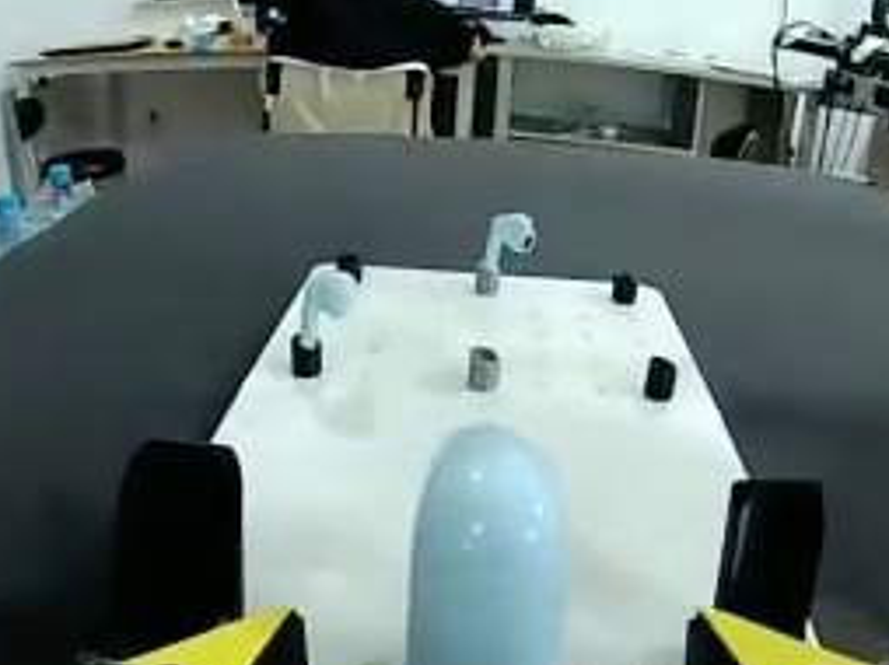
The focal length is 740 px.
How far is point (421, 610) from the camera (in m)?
0.099
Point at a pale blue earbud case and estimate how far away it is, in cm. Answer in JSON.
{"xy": [484, 579], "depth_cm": 9.5}
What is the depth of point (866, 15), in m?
2.477
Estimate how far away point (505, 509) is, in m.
0.099
